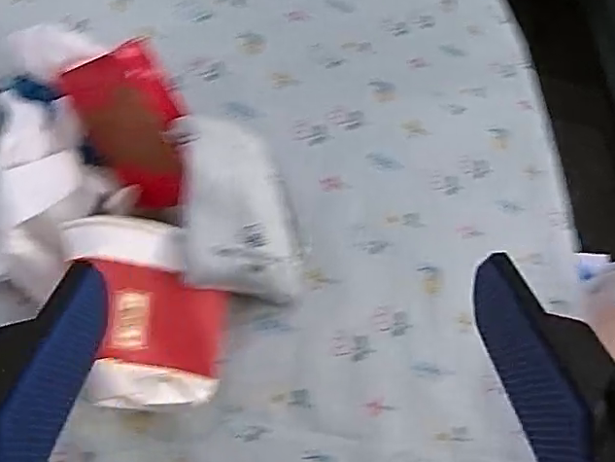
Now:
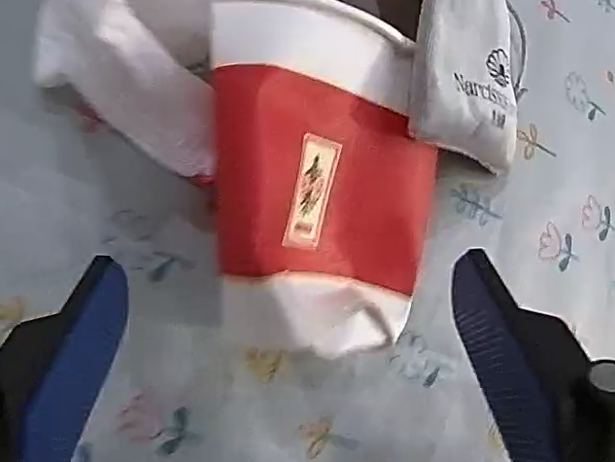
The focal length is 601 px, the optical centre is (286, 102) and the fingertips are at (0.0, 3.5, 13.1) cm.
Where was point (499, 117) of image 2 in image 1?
[254, 266]
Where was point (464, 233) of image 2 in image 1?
[268, 342]
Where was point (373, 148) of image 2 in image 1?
[171, 293]
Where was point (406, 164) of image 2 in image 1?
[197, 301]
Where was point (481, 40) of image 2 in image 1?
[233, 222]
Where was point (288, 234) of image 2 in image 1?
[116, 344]
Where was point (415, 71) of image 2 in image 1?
[186, 248]
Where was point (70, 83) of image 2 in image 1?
[10, 278]
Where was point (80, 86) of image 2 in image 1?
[13, 279]
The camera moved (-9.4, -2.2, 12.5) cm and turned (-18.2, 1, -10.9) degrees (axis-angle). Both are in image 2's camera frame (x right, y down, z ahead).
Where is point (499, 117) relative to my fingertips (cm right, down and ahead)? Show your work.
Same point in image 1: (254, 266)
Lens distortion: small
Without the rotation = (254, 266) rotated by (18.2, -1, 10.9) degrees = (233, 63)
Shift in x = 233 - 499 = -266 px
Pixels from centre = 233 - 286 = -53 px
Depth = (focal length * move right - pixels from centre * move ahead) / shift = (601 * (-9.4) - (-53) * 12.5) / (-266) = (-5649.4 - (-662.5)) / (-266) = -4986.9 / (-266) = 18.7 cm
Right of the camera: about 7.0 cm
Down from the camera: about 0.5 cm
Offset = (right, down, depth) - fingertips = (7.0, 0.5, 18.7) - (0.0, 3.5, 13.1) = (7.0, -3.0, 5.6) cm
Between the fingers? no
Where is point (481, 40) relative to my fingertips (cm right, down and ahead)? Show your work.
Same point in image 1: (233, 222)
Lens distortion: small
Without the rotation = (233, 222) rotated by (18.2, -1, 10.9) degrees = (220, 17)
Shift in x = 220 - 481 = -261 px
Pixels from centre = 220 - 286 = -66 px
Depth = (focal length * move right - pixels from centre * move ahead) / shift = (601 * (-9.4) - (-66) * 12.5) / (-261) = (-5649.4 - (-825)) / (-261) = -4824.4 / (-261) = 18.5 cm
Right of the camera: about 6.2 cm
Down from the camera: about -2.0 cm
Offset = (right, down, depth) - fingertips = (6.2, -2.0, 18.5) - (0.0, 3.5, 13.1) = (6.2, -5.5, 5.4) cm
Between the fingers? no
